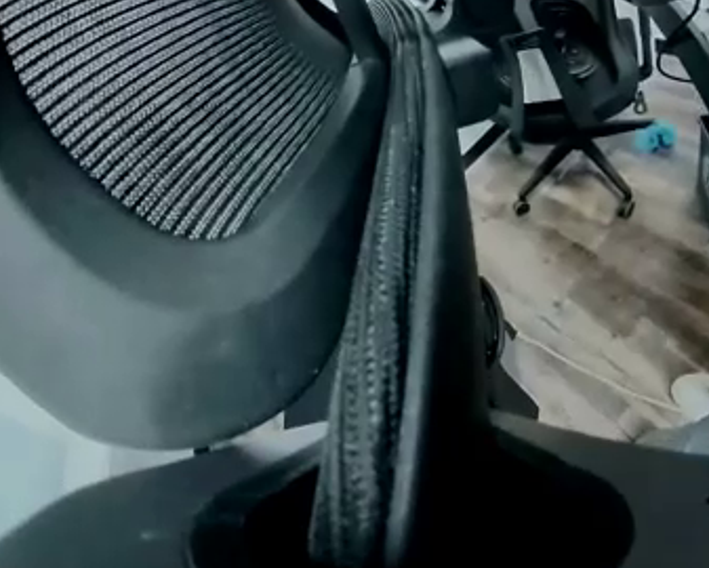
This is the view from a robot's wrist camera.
* **the point at column 516, row 278 distance from lens:** 0.984 m.
* **the point at column 609, row 282 depth:** 0.772 m.
* **range the point at column 588, row 318 to the point at column 516, row 278:** 0.274 m.
* **depth at the point at column 588, row 318:** 0.778 m.
* **the point at column 548, row 66 depth from viewpoint:** 0.553 m.
* **depth reading for the point at column 665, row 139:** 0.730 m.
